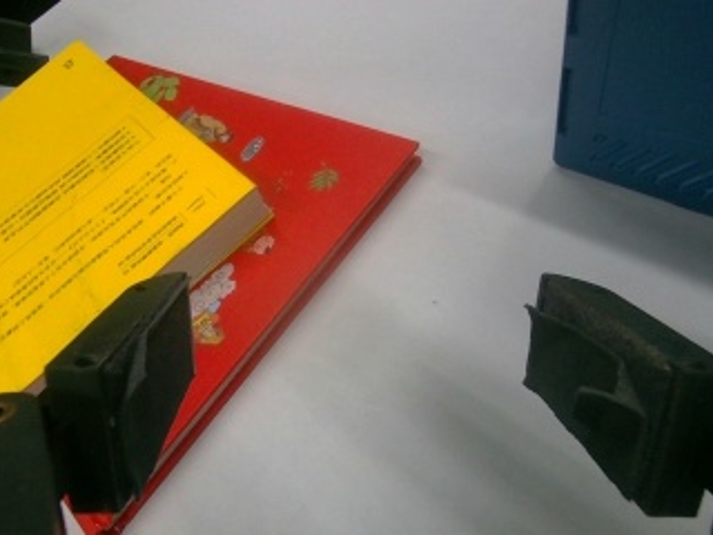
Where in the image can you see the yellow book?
(54, 210)

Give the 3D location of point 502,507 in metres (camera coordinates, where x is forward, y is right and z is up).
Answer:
(0.127, 0.037, -0.061)

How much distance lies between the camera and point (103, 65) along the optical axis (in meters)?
0.265

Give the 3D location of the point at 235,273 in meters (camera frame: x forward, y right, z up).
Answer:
(0.179, -0.046, -0.002)

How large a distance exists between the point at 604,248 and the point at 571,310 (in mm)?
84

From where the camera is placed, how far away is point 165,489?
15.0cm

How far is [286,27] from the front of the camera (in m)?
0.289

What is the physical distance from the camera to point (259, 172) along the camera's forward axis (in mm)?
205

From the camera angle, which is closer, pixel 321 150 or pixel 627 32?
pixel 627 32

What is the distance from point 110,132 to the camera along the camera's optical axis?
22.3 centimetres

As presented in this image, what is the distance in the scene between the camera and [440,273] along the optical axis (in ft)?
0.553

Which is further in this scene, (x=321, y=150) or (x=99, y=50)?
(x=99, y=50)

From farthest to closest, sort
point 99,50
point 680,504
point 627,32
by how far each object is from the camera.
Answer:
point 99,50
point 627,32
point 680,504

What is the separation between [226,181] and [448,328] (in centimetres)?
9.7

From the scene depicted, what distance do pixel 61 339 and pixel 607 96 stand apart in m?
0.192

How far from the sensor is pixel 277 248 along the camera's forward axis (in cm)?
18.1

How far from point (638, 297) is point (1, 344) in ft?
0.705

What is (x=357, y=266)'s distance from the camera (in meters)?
0.178
